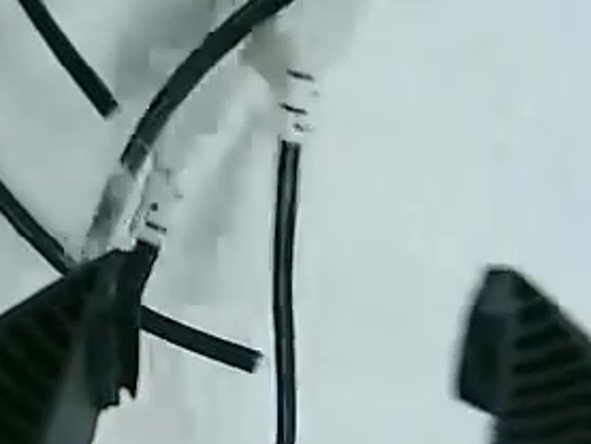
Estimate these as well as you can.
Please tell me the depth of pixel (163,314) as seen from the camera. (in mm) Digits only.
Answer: 235
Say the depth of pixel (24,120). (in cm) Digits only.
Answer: 20.9
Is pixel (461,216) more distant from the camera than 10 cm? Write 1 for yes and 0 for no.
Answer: 1
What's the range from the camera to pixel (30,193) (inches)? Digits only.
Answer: 8.6
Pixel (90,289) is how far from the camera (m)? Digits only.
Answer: 0.122
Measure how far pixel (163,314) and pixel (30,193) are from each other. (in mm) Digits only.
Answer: 45
